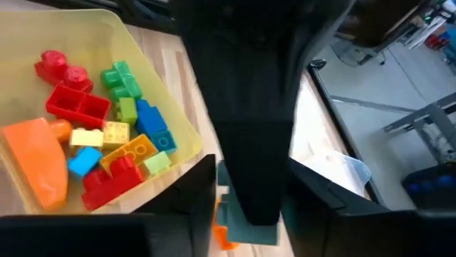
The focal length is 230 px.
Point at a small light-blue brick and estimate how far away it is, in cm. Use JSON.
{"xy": [89, 155], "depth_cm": 26.2}
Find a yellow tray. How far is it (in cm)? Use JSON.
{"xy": [86, 33], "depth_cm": 35.6}
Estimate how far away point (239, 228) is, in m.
0.087
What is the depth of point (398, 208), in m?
2.263
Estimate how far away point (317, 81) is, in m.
0.671
